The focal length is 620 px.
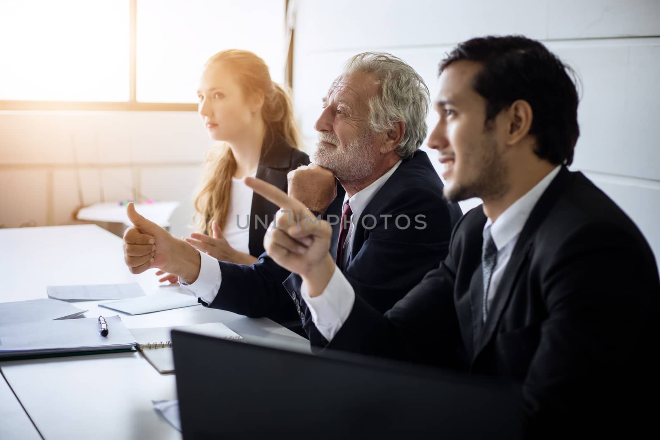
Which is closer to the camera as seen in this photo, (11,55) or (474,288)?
(474,288)

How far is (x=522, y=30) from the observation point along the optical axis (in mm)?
2307

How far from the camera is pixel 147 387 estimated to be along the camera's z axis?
1136 millimetres

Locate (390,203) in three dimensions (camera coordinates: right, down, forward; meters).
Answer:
(0.16, -0.04, 1.62)

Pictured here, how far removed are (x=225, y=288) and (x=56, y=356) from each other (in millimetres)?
477

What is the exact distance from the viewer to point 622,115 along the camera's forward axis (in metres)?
1.87

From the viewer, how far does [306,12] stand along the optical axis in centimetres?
460

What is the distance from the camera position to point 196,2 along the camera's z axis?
4426 mm

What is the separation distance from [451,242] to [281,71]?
155 inches

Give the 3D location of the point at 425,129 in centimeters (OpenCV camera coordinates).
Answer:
(29, -27, 185)

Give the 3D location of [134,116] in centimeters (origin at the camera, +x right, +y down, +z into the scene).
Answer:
(-135, -71, 423)

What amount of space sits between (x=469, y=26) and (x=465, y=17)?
0.05 m

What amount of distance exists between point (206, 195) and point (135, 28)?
221cm

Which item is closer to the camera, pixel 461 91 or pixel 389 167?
pixel 461 91

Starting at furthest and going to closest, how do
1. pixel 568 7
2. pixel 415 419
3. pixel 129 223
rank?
1. pixel 129 223
2. pixel 568 7
3. pixel 415 419

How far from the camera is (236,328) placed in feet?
5.01

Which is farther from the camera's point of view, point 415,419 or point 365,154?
point 365,154

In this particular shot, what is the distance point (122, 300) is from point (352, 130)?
2.64 ft

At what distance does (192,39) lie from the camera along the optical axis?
447cm

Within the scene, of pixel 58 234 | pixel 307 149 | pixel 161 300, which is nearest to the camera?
pixel 161 300

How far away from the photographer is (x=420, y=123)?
1.83 metres

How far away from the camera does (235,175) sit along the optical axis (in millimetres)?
2648

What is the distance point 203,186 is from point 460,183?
1669mm
